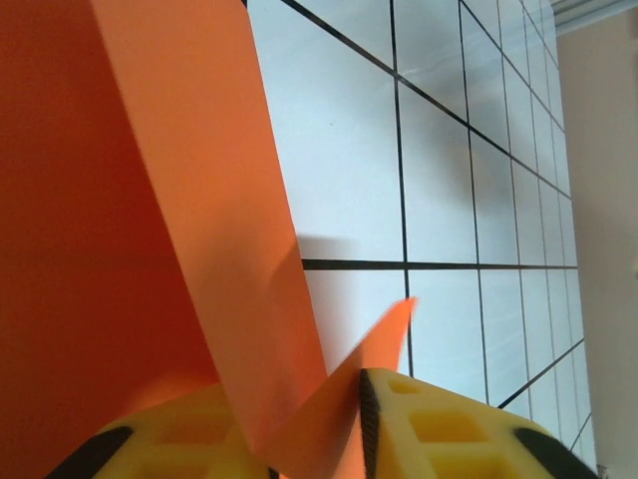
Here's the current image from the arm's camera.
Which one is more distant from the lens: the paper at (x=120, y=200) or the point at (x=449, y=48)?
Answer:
The point at (x=449, y=48) is more distant.
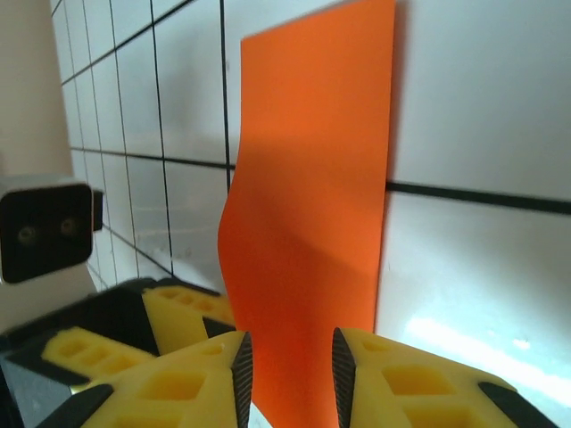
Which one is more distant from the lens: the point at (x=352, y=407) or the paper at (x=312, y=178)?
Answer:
The paper at (x=312, y=178) is more distant.
